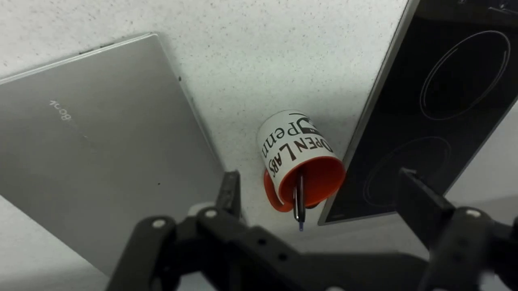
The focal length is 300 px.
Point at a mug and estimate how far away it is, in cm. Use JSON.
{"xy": [297, 154], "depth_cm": 32.8}
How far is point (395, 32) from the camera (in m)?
0.364
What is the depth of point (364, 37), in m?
0.357
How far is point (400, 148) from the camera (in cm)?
50.4
